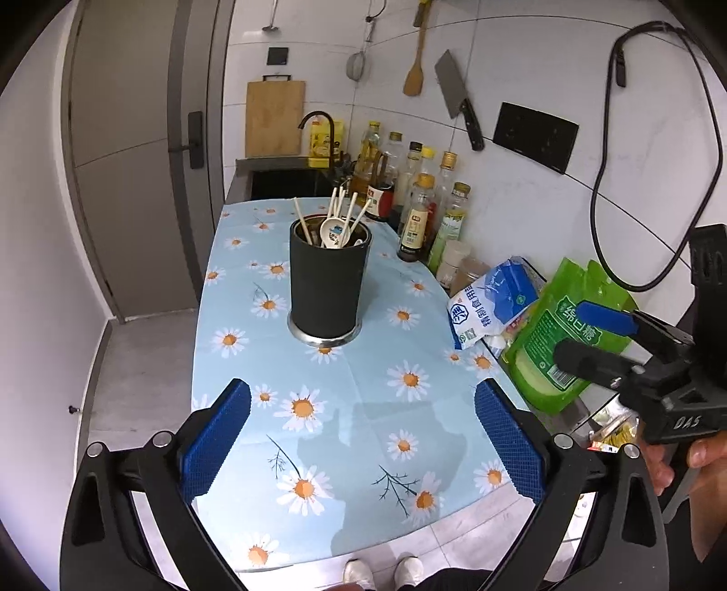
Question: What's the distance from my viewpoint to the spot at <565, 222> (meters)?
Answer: 0.341 meters

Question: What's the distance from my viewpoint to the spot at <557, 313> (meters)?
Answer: 0.335 meters

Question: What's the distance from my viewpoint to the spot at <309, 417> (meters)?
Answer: 0.326 meters

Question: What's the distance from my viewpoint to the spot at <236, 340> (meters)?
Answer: 0.396 meters

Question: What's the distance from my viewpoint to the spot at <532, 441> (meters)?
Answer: 0.067 meters

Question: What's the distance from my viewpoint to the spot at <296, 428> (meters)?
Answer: 0.310 meters

